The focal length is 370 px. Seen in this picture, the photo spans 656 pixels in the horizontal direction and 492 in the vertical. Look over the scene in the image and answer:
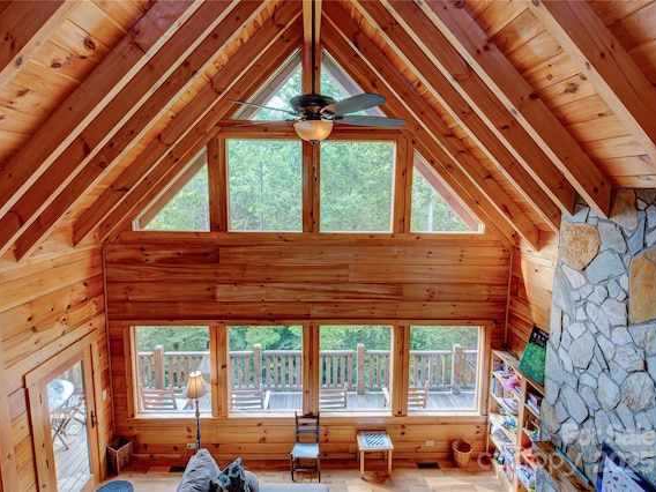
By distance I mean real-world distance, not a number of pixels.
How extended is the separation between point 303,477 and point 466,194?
4.28m

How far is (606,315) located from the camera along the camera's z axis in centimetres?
317

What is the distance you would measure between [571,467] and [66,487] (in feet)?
17.5

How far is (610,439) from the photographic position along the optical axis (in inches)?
123

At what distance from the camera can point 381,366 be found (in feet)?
19.6

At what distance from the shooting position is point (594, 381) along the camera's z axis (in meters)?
3.31

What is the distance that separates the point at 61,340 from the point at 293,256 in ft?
9.25

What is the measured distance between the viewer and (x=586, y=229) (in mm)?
3387

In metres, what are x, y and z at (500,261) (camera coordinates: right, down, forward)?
(2.35, 0.21, 5.13)

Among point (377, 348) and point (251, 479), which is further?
point (377, 348)

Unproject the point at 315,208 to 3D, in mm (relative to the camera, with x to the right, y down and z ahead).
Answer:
(-168, -496, 4865)

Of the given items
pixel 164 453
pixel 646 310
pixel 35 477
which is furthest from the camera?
pixel 164 453

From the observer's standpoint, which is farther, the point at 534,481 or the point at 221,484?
the point at 534,481

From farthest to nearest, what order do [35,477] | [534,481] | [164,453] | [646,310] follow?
[164,453], [534,481], [35,477], [646,310]

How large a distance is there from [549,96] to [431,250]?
2634 millimetres

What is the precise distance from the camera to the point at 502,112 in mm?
2930

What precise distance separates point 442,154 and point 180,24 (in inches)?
126

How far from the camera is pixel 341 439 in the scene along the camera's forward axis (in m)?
5.15

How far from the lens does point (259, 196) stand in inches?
192

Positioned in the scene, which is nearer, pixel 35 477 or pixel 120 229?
pixel 35 477

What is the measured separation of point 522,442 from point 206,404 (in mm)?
4146

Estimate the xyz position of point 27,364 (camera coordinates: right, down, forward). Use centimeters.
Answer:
(-290, 114, 342)

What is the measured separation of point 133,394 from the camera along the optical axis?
197 inches
